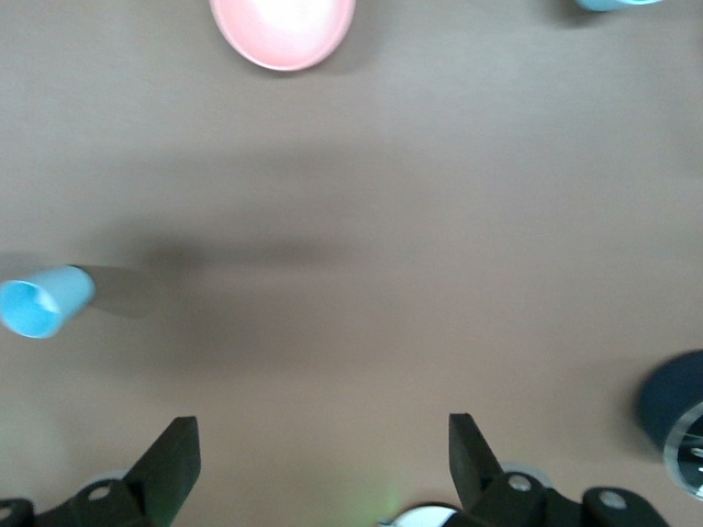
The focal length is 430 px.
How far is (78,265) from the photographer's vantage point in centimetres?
58.5

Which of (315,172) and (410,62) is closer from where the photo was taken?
(410,62)

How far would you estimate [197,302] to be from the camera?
1.934 feet

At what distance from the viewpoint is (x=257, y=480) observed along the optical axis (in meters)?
0.696

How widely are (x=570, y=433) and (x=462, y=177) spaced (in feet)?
1.327

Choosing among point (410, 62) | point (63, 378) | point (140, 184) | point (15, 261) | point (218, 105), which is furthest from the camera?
point (63, 378)

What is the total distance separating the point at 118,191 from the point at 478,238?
0.461m

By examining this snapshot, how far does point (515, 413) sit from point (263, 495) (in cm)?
43.4

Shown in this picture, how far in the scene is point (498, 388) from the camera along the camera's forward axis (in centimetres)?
59.1

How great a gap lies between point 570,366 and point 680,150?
290 mm

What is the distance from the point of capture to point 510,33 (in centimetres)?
44.1

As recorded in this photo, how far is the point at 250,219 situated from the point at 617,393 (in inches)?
21.49

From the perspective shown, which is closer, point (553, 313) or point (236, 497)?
point (553, 313)

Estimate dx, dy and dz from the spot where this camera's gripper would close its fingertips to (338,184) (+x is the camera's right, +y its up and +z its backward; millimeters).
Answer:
(-8, 157, -351)

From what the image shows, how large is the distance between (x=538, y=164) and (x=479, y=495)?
448 millimetres

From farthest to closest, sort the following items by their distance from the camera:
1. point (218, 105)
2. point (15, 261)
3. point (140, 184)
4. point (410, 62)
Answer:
point (15, 261)
point (140, 184)
point (218, 105)
point (410, 62)

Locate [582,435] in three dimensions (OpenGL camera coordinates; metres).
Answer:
(0.328, -0.244, -0.604)

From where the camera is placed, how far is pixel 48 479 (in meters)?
0.743

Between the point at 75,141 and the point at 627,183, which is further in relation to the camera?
the point at 75,141

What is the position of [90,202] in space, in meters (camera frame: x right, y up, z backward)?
(-0.345, 0.082, -0.552)

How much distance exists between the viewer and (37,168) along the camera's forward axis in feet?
1.778

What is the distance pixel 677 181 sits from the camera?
0.476m

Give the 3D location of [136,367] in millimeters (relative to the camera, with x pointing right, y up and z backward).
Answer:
(-328, -154, -637)

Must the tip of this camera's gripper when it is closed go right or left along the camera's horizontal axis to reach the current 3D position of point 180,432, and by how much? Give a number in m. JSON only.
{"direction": "left", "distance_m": 0.045}

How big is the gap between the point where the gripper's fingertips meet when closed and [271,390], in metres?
0.494

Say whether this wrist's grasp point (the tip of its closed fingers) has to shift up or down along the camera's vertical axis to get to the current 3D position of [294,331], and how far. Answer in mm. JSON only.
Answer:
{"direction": "down", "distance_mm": 32}

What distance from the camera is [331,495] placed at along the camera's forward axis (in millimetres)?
692
